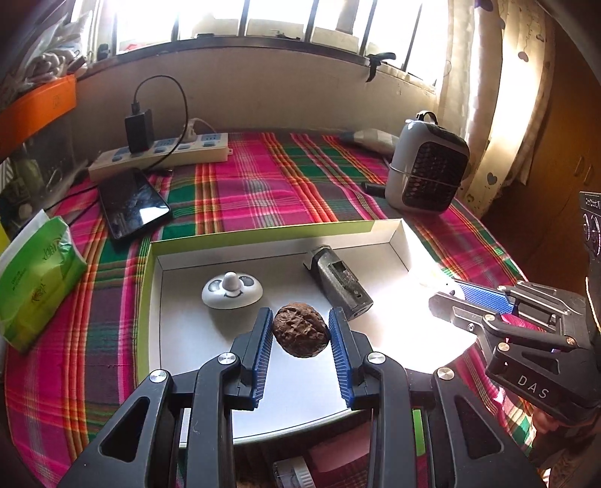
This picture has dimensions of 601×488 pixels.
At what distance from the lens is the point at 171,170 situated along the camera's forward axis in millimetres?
294

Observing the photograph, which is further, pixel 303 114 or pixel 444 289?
pixel 303 114

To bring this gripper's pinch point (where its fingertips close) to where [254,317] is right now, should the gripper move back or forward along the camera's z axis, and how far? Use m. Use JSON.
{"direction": "forward", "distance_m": 0.038}

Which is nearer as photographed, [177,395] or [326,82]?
[177,395]

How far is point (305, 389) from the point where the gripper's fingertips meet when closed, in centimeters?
5.6

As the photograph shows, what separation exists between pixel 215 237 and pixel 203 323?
68mm

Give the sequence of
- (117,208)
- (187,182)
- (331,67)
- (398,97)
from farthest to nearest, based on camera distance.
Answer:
(398,97) > (331,67) > (187,182) > (117,208)

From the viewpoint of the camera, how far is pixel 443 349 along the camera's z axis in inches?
6.65

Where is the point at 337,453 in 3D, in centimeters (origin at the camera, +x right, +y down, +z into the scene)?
(2.2, 11.3, 9.5)

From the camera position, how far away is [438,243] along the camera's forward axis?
10.87 inches

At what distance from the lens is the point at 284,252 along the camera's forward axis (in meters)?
0.210

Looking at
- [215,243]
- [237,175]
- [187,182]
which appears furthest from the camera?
[237,175]

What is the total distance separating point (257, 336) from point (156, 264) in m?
0.125

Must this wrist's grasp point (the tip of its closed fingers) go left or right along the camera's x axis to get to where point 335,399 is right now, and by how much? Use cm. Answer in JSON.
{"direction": "right", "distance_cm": 2.4}

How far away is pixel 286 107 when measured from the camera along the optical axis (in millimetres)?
441

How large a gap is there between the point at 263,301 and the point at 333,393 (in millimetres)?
88

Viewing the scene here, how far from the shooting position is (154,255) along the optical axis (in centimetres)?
16.2

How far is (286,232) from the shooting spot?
19.6 cm

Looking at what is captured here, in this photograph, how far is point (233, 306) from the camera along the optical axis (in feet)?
0.500

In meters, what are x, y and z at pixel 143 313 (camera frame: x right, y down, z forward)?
(-0.101, 0.038, 0.121)

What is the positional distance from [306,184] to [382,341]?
226 millimetres

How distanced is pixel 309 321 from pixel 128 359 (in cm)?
14.1

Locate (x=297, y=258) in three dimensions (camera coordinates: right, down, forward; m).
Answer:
(-0.002, 0.003, 0.214)

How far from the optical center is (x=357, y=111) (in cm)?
48.6

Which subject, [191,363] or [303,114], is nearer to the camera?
[191,363]

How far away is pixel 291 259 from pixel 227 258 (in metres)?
0.058

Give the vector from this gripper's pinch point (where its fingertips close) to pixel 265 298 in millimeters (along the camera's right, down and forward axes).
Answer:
(-27, -1, 51)
